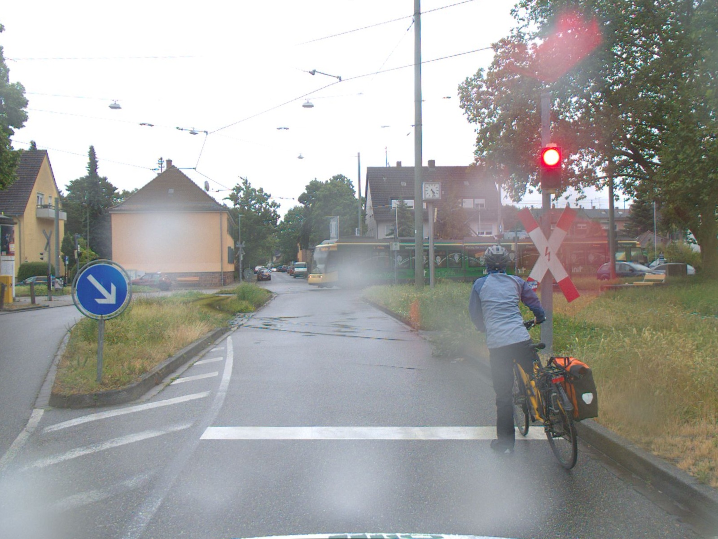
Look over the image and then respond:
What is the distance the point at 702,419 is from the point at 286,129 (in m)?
19.3

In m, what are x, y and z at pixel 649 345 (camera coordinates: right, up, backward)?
(3.53, -0.88, -8.86)

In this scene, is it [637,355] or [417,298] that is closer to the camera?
[637,355]

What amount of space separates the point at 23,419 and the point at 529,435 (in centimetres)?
564

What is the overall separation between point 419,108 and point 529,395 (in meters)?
21.2

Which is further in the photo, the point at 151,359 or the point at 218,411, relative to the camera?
the point at 151,359

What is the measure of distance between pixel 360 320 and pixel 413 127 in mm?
9523

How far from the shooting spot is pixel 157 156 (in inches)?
342

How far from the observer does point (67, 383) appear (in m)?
8.33

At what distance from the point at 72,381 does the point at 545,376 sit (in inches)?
223

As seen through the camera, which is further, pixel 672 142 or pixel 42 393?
pixel 672 142

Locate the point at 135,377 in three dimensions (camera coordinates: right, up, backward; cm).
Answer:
(-266, -123, -860)

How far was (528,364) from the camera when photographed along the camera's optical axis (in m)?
6.05

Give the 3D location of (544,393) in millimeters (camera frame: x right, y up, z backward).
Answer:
(1510, -960, -5924)

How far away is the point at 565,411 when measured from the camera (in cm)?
537

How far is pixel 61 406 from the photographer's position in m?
8.30

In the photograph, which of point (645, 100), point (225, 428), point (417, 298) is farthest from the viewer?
point (645, 100)

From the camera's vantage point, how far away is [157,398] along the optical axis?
8.54m

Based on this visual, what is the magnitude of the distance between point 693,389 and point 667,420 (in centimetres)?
71

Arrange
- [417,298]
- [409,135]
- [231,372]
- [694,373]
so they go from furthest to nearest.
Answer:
1. [409,135]
2. [417,298]
3. [231,372]
4. [694,373]

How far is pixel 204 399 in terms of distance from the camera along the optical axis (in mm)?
8619

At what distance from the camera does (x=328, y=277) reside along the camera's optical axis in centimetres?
4844

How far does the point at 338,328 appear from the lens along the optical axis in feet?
57.7
